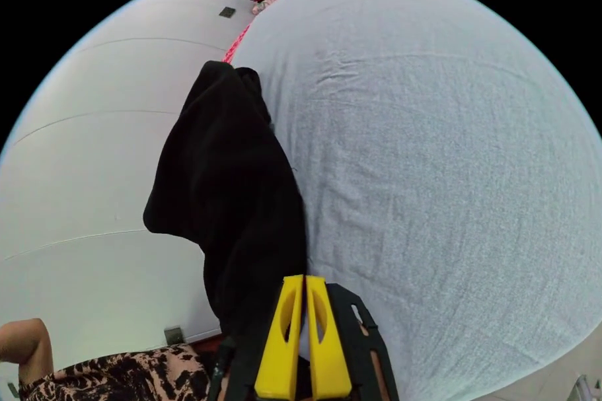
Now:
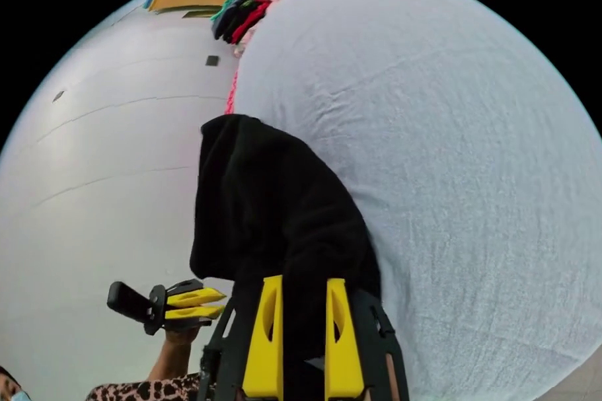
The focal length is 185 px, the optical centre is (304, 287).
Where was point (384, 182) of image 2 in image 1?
[373, 153]
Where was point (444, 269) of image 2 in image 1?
[417, 247]
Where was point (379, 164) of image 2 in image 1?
[372, 135]
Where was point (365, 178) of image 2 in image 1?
[354, 145]
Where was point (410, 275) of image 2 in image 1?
[381, 248]
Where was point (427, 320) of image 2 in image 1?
[391, 296]
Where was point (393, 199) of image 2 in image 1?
[379, 170]
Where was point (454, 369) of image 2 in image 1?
[412, 349]
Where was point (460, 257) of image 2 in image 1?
[436, 240]
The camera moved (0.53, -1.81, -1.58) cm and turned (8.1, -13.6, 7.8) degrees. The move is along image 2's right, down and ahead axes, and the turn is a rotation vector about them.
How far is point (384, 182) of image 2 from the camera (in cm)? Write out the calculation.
In image 1: (373, 153)
Lens distortion: too large to triangulate
Depth by eye ≈ 18.4 cm
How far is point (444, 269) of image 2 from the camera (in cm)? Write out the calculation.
In image 1: (417, 247)
Lens distortion: too large to triangulate
Depth by eye ≈ 15.6 cm
